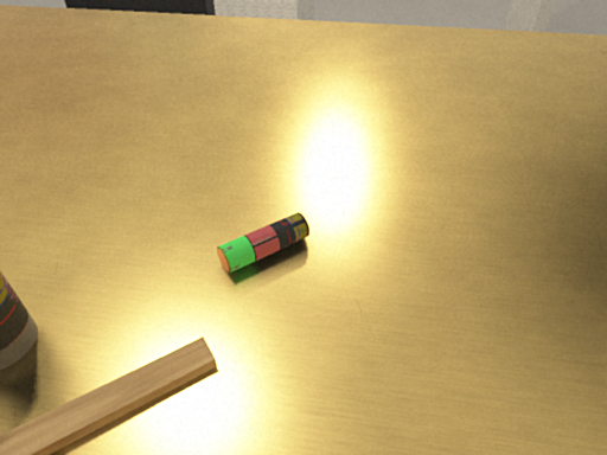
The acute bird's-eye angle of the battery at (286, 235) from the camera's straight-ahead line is 56 degrees.
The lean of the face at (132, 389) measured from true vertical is 90 degrees.
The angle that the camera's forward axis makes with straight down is 48 degrees.
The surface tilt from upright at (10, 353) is 0 degrees.
